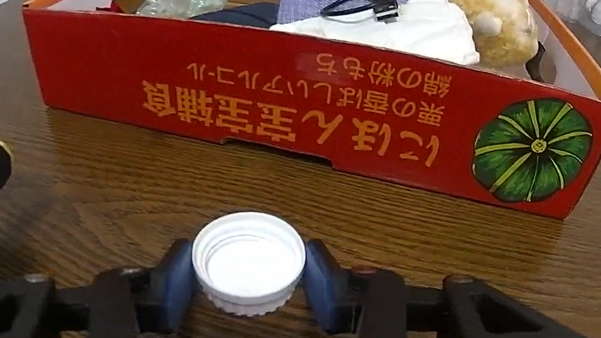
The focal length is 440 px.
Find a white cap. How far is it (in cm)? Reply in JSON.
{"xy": [248, 267], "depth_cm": 13.1}
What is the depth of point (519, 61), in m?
0.21
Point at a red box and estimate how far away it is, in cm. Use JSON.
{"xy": [307, 122], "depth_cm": 20.6}
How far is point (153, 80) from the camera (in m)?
0.22
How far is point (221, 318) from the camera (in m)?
0.15
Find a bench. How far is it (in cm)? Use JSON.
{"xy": [71, 222], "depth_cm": 18.8}
